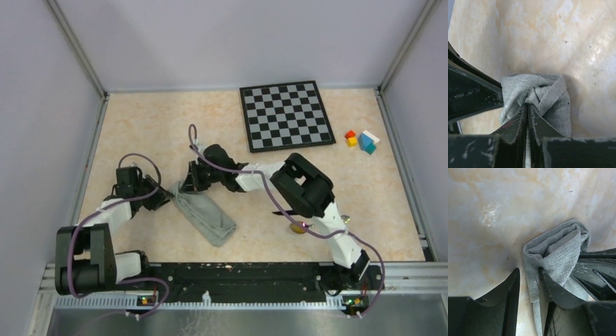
How much reach is still needed along the approach axis to get level with the napkin @ (x=560, y=252)?
0.8 centimeters
The napkin @ (x=560, y=252) sideways from the fingers: how far?
[A] 2.9 centimeters to the left
[B] 2.9 centimeters to the right
[B]
